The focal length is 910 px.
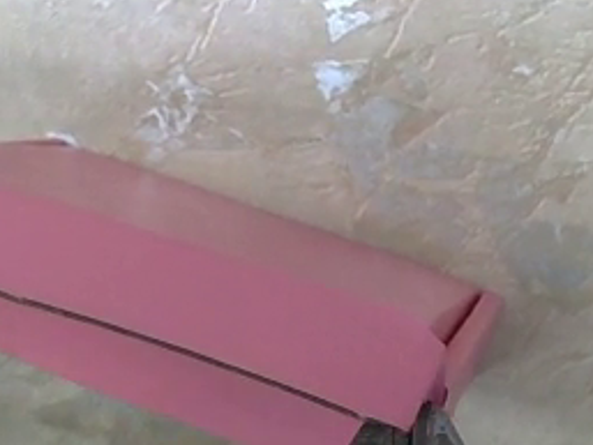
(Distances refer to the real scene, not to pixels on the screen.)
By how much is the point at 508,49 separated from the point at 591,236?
49mm

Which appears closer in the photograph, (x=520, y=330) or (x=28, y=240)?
(x=28, y=240)

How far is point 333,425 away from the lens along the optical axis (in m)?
0.160

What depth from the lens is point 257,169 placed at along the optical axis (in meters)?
0.240

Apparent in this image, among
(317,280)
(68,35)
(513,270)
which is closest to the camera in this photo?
(317,280)

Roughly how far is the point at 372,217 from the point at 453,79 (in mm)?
40

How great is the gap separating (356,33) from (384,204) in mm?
42

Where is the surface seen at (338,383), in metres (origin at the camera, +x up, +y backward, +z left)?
(-0.027, -0.149, -0.007)

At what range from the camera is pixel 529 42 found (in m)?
0.214

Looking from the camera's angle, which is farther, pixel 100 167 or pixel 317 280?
pixel 100 167

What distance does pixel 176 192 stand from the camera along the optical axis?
22.0cm

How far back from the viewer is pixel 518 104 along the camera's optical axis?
0.709ft

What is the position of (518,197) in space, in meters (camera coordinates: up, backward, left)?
(0.006, -0.219, -0.054)

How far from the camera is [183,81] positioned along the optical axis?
24.3cm

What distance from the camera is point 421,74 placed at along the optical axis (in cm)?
22.3

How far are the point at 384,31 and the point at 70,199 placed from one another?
89mm

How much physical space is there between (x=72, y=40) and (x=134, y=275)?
0.110 m

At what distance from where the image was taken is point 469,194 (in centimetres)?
22.3

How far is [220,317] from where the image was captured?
0.157 metres

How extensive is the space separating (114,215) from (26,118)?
9.8 cm

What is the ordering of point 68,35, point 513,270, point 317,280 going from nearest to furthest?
point 317,280 < point 513,270 < point 68,35

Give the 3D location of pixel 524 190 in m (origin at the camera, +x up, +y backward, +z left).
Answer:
(0.008, -0.218, -0.056)
